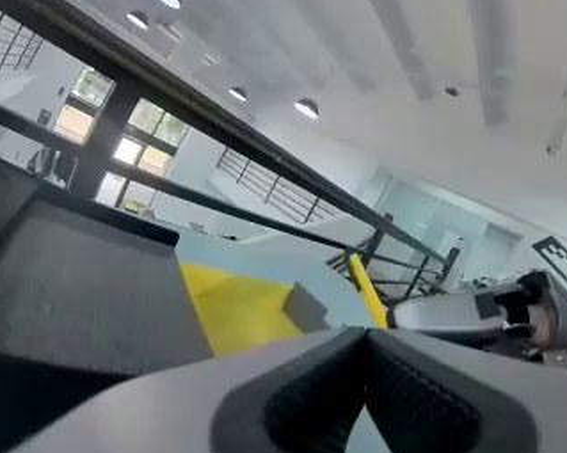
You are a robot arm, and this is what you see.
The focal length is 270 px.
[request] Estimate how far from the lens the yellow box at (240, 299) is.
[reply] 39 cm
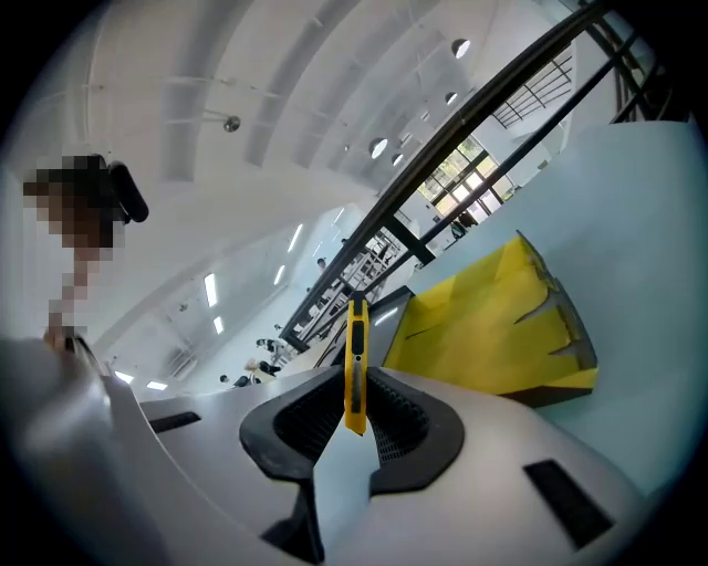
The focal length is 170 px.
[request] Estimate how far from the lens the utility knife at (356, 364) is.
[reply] 10 cm
